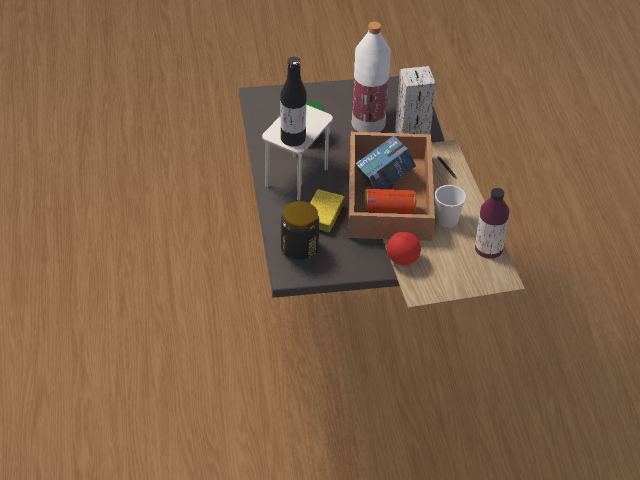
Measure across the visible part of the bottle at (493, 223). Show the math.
Actual span ≈ 6.2 cm
Opposite edges: (479, 221), (506, 225)
Span in the image = √((506 − 479)² + (225 − 221)²) = 27 px
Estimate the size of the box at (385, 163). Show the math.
Actual span ≈ 13.1 cm
Opposite edges: (364, 180), (407, 148)
Span in the image = √((407 − 364)² + (180 − 148)²) = 54 px
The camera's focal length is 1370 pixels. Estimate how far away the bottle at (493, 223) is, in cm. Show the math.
Distance = focal length × actual span / span in the image = 1370 × 6.2 / 27 = 314.6 cm
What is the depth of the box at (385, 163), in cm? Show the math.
Distance = focal length × actual span / span in the image = 1370 × 13.1 / 54 = 332.4 cm
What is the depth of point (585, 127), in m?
5.015
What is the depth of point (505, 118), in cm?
504.0
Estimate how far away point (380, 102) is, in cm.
346.8
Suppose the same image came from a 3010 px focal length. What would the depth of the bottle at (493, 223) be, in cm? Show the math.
Distance = focal length × actual span / span in the image = 3010 × 6.2 / 27 = 691.2 cm
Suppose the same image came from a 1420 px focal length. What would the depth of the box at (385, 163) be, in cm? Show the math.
Distance = focal length × actual span / span in the image = 1420 × 13.1 / 54 = 344.5 cm
